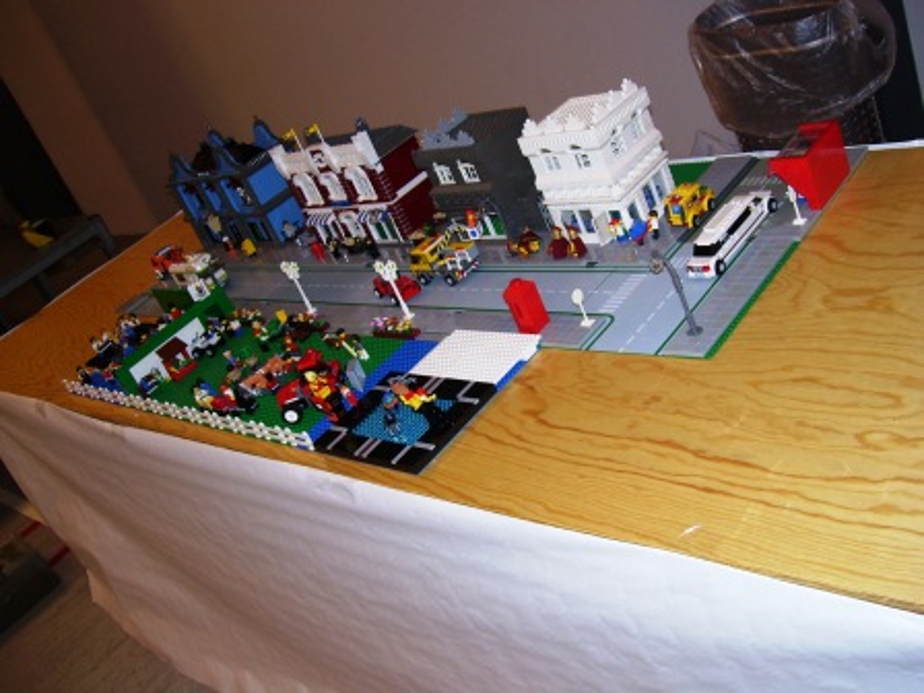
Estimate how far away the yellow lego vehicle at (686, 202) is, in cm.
143.3
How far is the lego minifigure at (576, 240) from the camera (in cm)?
148.7
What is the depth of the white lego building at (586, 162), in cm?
149.1
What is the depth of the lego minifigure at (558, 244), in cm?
151.3
